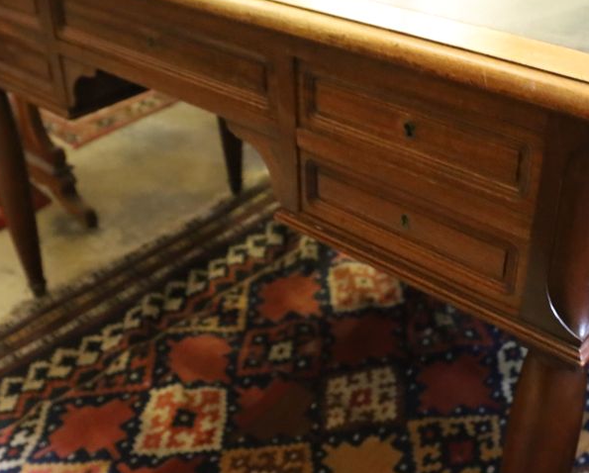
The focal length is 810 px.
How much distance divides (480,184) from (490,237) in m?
0.07

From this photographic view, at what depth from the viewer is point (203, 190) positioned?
2314 mm

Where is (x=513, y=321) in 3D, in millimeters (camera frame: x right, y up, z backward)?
(241, -93, -872)

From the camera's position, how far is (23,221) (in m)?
1.77

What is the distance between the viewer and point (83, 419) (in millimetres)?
1580

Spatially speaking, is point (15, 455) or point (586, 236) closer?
point (586, 236)

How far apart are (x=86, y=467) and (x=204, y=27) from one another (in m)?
0.84

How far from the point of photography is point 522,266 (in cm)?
84

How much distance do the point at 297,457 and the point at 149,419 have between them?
303 millimetres

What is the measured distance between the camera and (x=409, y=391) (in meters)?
1.56

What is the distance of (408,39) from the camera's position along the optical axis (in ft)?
2.59

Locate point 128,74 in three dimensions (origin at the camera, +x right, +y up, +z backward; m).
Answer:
(-0.25, 0.24, -1.24)

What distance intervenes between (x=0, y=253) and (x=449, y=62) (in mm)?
1623

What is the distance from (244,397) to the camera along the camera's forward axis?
1.59 meters

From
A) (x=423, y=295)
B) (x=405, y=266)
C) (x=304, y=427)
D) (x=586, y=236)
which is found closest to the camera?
(x=586, y=236)

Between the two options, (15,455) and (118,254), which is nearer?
(15,455)

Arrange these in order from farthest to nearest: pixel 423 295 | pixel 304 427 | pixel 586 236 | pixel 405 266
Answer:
pixel 423 295
pixel 304 427
pixel 405 266
pixel 586 236

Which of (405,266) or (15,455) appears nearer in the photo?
(405,266)

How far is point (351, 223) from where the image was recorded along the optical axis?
102 cm

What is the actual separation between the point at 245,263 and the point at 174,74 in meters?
0.89

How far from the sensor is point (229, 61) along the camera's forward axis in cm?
105

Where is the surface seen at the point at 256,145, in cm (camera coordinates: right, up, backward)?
(-5, 12, -107)

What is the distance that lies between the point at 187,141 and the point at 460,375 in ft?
4.37
